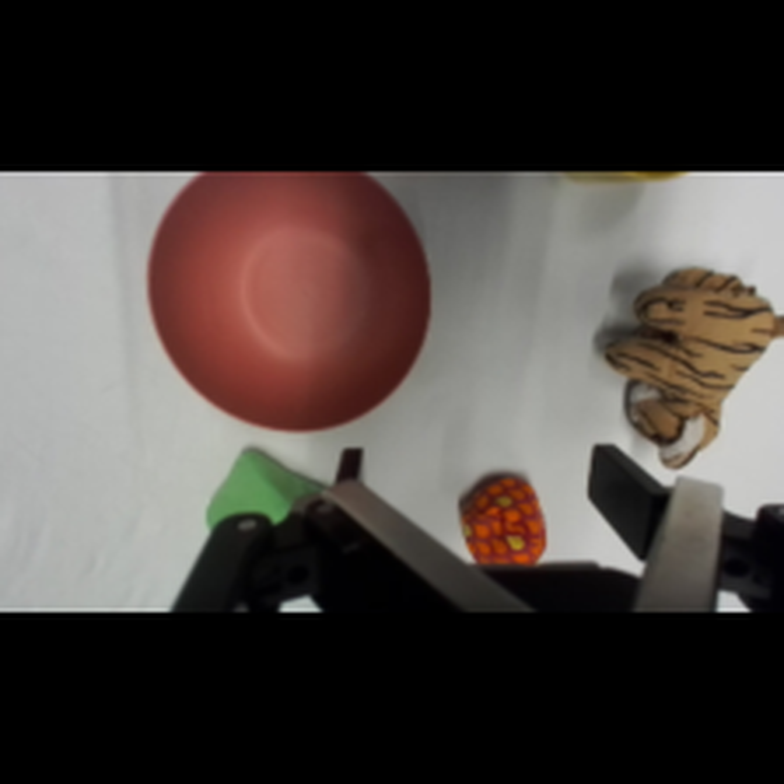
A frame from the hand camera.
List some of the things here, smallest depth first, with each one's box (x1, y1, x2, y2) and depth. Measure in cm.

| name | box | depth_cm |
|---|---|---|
| tiger plush toy | [606, 270, 784, 469] | 27.3 |
| red bowl | [150, 172, 430, 430] | 31.5 |
| orange patterned toy | [462, 476, 546, 567] | 32.4 |
| green block | [206, 452, 326, 528] | 32.7 |

